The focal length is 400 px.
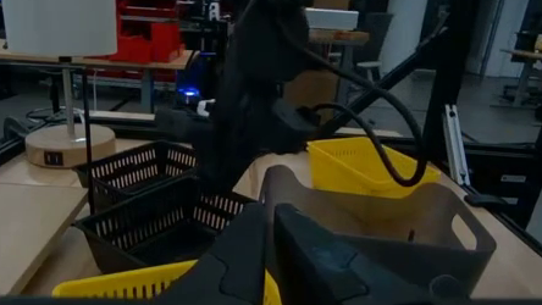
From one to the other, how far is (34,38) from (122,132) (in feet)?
0.886

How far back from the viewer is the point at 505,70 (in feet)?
15.448

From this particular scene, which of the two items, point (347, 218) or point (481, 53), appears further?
point (481, 53)

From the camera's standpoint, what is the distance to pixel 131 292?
0.292 meters

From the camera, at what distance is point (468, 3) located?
2.266ft

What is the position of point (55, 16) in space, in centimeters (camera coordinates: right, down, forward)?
(-31.1, -19.6, 54.4)

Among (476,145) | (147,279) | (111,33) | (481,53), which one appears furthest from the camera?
(481,53)

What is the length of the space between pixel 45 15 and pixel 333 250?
0.605 metres

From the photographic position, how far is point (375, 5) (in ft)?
13.662

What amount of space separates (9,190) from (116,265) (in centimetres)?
18.9

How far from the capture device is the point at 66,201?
16.42 inches

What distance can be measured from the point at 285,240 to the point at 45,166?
628 mm

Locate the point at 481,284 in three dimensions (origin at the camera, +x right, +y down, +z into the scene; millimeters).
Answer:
(218, 138, 426)

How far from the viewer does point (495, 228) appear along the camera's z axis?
0.552m

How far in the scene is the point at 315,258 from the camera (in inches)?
2.94

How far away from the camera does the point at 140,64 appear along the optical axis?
82.43 inches

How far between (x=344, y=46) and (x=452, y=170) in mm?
1803

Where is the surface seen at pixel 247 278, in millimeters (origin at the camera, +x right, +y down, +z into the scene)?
(-4, 21, 65)

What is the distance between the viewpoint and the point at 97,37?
1.944 feet

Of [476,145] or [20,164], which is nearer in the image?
[20,164]

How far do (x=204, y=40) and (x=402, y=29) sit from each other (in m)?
2.257

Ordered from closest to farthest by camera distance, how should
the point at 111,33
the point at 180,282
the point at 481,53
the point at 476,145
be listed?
the point at 180,282 < the point at 111,33 < the point at 476,145 < the point at 481,53

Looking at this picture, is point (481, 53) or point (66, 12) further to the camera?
point (481, 53)
